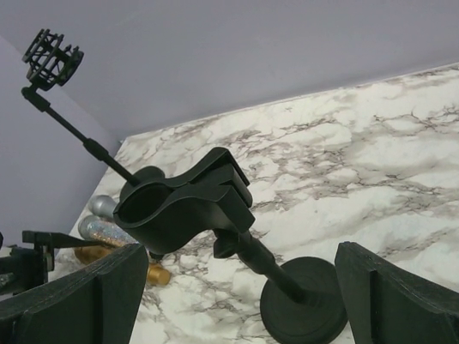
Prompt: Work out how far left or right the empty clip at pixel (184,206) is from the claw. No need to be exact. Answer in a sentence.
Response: It comes to 4 centimetres left.

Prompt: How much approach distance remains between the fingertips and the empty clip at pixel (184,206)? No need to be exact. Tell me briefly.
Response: The empty clip at pixel (184,206): 7 centimetres.

